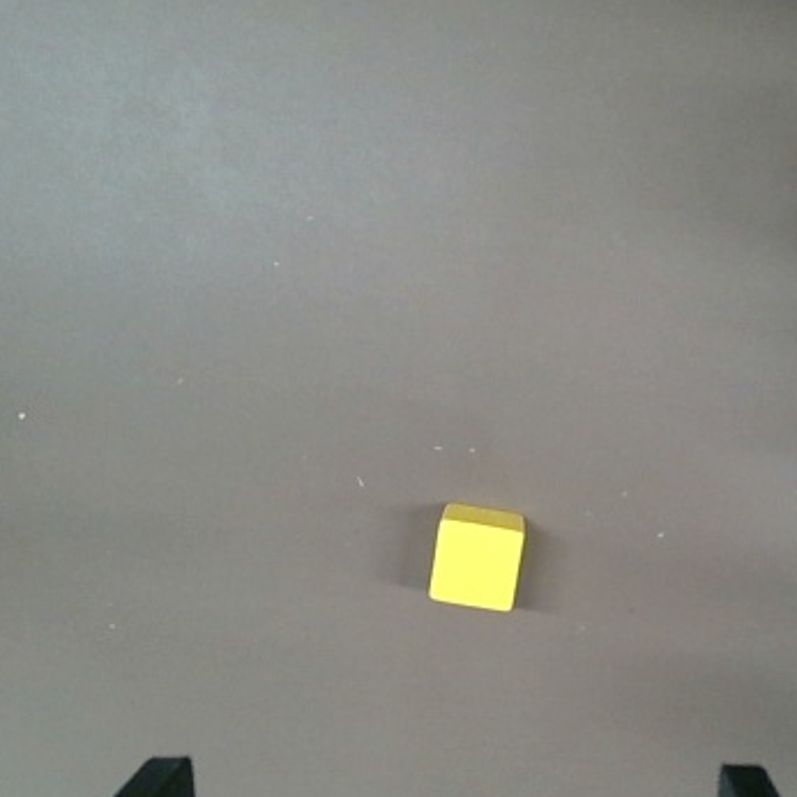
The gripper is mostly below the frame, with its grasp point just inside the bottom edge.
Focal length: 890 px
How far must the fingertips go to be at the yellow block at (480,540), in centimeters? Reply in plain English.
The straight-line distance between the gripper tips and the yellow block at (480,540) is 35.9 centimeters.
